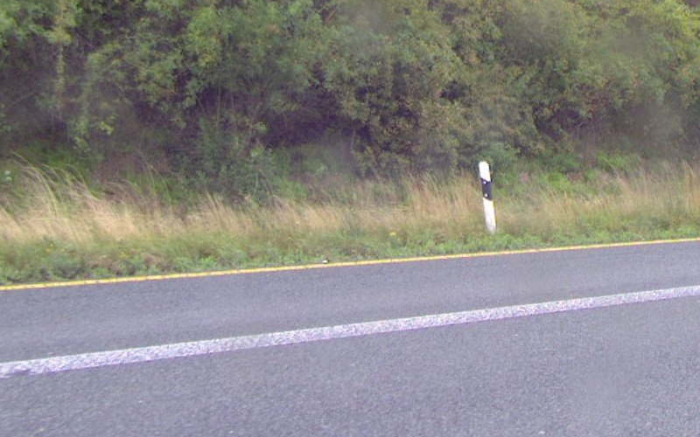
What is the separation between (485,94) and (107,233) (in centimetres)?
764

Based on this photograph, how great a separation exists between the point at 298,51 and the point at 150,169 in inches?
104

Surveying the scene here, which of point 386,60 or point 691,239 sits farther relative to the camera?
point 386,60

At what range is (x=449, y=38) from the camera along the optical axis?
15.0 meters

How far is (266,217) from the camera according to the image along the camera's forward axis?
9.99 meters

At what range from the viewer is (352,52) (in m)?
12.9

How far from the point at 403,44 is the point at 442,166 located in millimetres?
2079

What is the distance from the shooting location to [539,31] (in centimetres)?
1585

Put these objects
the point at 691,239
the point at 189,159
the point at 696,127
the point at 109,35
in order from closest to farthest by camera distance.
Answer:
the point at 691,239
the point at 189,159
the point at 109,35
the point at 696,127

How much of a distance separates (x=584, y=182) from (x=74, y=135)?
879cm

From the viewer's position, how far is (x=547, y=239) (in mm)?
10811

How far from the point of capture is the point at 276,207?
10488mm

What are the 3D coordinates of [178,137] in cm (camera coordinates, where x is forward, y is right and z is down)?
(1309, -257, -119)

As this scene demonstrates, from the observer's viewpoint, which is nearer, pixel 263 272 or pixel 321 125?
pixel 263 272

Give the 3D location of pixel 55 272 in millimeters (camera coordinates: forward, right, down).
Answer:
(8323, -2741, 469)

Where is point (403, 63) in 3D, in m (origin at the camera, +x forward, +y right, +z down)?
(13.40, 0.85, -2.36)

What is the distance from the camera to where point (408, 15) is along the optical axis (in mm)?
14508

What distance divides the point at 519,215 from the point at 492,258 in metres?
2.38

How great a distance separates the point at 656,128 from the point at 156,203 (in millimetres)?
10888

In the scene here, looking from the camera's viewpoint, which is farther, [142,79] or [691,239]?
[142,79]

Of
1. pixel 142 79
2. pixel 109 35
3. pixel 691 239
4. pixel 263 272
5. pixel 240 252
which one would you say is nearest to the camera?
pixel 263 272

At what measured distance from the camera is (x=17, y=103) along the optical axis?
12621mm

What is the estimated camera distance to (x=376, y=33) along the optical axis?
1439cm
